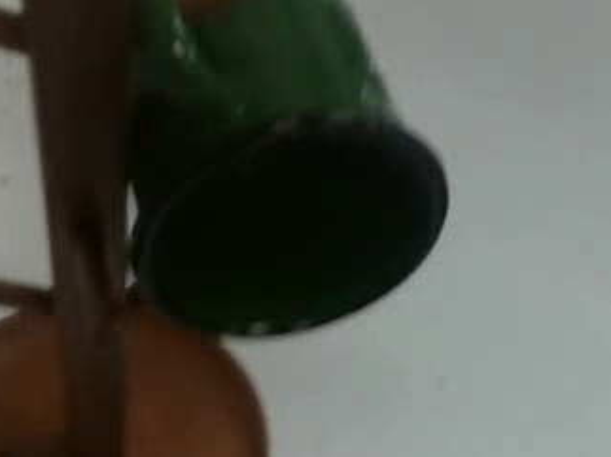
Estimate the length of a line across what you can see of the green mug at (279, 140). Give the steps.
True size ≈ 7.8 cm
Endpoints: (131, 140), (420, 140)
Apparent size = 420 - 131 = 289 px
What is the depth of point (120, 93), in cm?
29.2
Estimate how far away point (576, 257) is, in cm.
63.0
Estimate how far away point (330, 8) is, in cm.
33.0
